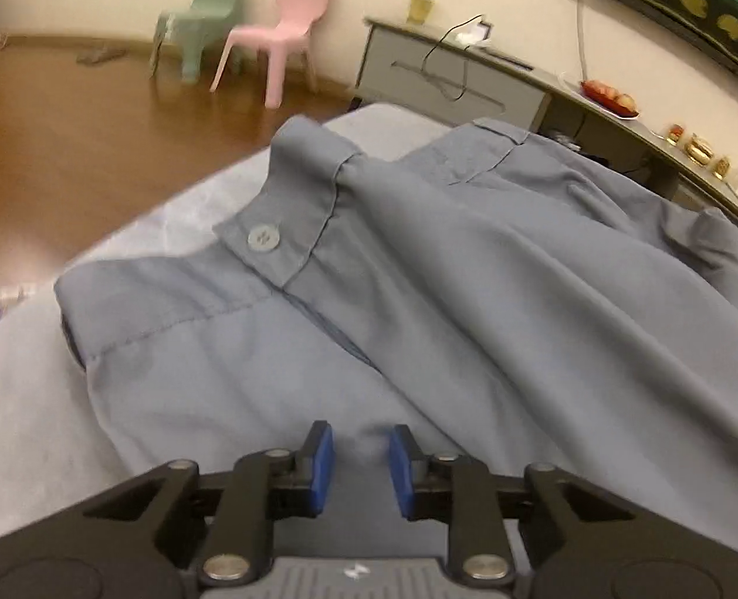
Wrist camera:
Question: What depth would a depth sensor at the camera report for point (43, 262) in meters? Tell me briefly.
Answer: The camera is separated from point (43, 262) by 0.79 meters.

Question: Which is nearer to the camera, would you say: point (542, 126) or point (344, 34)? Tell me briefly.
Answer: Comparing point (542, 126) and point (344, 34), the smaller distance from the camera belongs to point (542, 126).

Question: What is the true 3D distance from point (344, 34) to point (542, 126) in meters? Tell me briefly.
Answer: The 3D distance between point (344, 34) and point (542, 126) comes to 0.95 meters.

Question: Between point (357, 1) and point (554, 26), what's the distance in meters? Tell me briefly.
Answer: Measured in 3D, the distance from point (357, 1) to point (554, 26) is 0.81 meters.

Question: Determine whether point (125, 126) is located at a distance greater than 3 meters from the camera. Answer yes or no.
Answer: No

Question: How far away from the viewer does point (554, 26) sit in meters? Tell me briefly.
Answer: The z-distance from the camera to point (554, 26) is 1.28 meters.

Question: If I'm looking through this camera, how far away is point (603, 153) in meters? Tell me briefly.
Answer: Along the camera's viewing axis, point (603, 153) is 1.35 meters out.

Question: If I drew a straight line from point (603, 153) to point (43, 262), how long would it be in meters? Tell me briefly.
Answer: distance from point (603, 153) to point (43, 262) is roughly 1.73 meters

